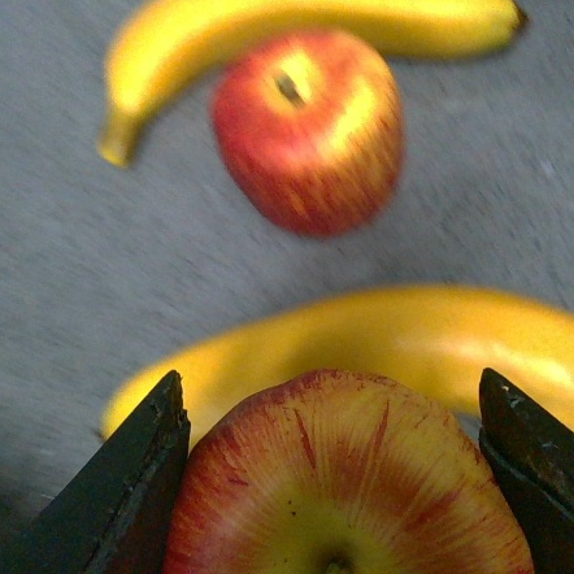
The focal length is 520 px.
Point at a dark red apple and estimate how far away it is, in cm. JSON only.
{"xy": [307, 109], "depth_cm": 16.6}
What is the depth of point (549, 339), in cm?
14.6
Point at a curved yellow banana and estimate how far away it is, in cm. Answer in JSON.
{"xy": [417, 5], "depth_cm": 21.0}
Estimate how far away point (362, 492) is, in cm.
7.8
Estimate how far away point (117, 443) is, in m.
0.08
